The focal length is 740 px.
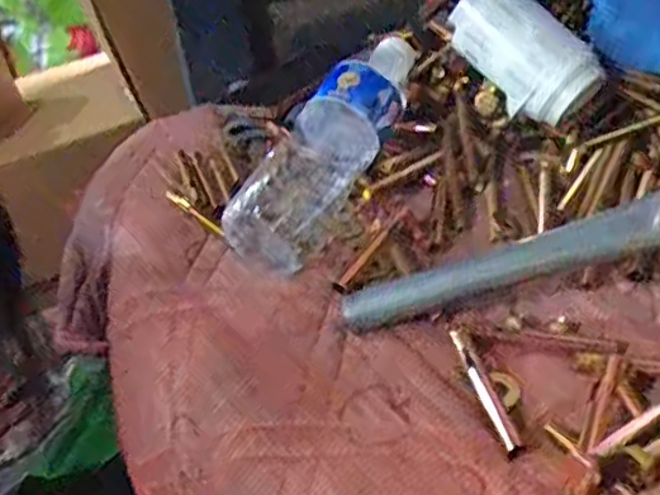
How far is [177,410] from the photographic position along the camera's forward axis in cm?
44.1

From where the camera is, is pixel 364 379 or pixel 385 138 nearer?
pixel 364 379

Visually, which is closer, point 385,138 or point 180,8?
point 385,138

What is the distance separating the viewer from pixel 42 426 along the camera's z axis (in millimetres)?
743

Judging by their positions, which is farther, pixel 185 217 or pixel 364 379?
pixel 185 217

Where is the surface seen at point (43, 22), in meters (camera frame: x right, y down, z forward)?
(-0.678, -0.535, 1.787)

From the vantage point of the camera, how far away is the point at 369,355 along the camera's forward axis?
41.9 cm

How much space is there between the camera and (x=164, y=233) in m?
0.531

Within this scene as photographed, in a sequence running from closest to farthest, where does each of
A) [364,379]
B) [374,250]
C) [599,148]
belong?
1. [364,379]
2. [374,250]
3. [599,148]

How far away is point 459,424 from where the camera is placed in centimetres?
37.6

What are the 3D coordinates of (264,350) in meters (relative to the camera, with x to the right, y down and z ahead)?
(-0.038, 0.060, 0.433)

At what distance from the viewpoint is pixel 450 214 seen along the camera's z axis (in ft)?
1.729

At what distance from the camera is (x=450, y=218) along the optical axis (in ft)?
1.725

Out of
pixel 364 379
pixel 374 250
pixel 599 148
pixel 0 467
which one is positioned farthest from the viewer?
pixel 0 467

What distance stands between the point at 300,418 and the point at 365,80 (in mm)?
256

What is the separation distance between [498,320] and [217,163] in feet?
0.914

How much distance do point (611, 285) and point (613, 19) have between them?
0.709 feet

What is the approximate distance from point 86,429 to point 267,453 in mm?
426

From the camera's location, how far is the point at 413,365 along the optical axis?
409 millimetres

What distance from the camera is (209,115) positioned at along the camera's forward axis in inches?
25.09

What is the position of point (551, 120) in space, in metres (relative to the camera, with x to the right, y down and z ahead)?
(0.159, -0.091, 0.524)

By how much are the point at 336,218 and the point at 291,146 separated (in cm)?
7.3

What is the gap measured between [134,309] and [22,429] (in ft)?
1.090
